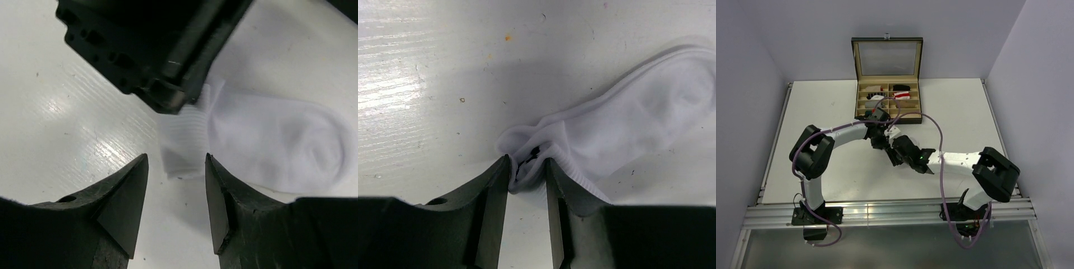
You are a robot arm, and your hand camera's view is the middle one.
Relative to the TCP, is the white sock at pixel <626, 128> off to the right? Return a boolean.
true

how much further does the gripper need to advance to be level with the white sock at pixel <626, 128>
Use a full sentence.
The forward distance from the fingertips along the tool axis to the white sock at pixel <626, 128> is 3.5 cm.

